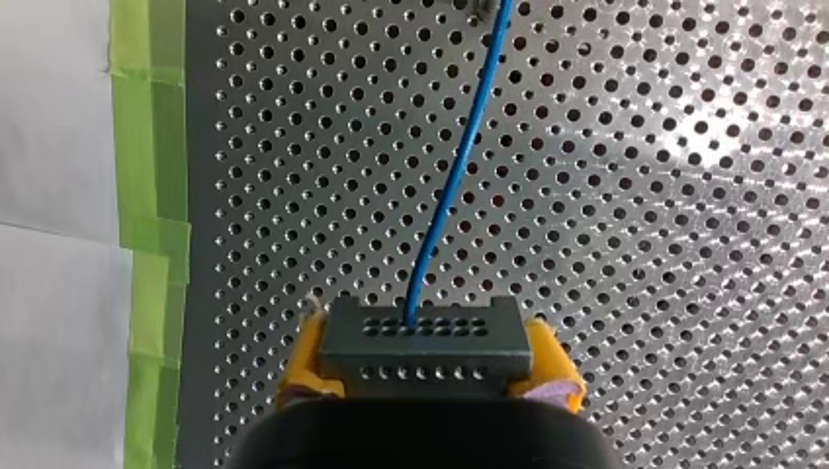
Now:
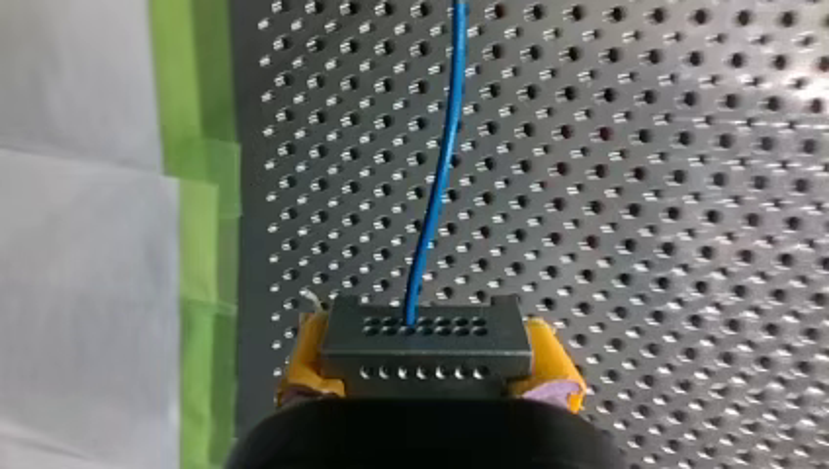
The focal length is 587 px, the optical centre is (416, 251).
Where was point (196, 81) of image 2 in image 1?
[153, 169]
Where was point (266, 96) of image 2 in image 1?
[216, 185]
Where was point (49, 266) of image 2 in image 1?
[2, 320]
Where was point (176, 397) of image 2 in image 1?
[121, 439]
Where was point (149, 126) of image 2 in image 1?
[107, 203]
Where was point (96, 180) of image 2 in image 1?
[53, 247]
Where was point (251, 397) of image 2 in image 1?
[191, 438]
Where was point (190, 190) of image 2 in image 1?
[143, 259]
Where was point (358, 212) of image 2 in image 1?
[294, 284]
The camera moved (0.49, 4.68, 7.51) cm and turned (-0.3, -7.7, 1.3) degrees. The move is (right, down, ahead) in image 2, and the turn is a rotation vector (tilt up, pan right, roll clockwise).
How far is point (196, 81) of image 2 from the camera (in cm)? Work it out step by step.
Match in image 1: (153, 169)
Lens distortion: small
Without the rotation = (153, 169) rotated by (0.3, 7.7, -1.3) degrees = (241, 175)
Parallax in y = 175 − 81 = 94 px
Pixels from centre = 175 − 251 = -76 px
Depth = (focal length × move down − pixels from centre × move ahead) ÷ parallax = (587 × 4.68 − (-76) × 7.51) ÷ 94 = (2747.16 − (-570.76)) ÷ 94 = 3317.92 ÷ 94 = 35.3 cm
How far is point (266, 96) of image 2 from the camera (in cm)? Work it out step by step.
Match in image 1: (216, 185)
Lens distortion: small
Without the rotation = (216, 185) rotated by (0.3, 7.7, -1.3) degrees = (299, 188)
Parallax in y = 188 − 96 = 92 px
Pixels from centre = 188 − 251 = -63 px
Depth = (focal length × move down − pixels from centre × move ahead) ÷ parallax = (587 × 4.68 − (-63) × 7.51) ÷ 92 = (2747.16 − (-473.13)) ÷ 92 = 3220.29 ÷ 92 = 35.0 cm
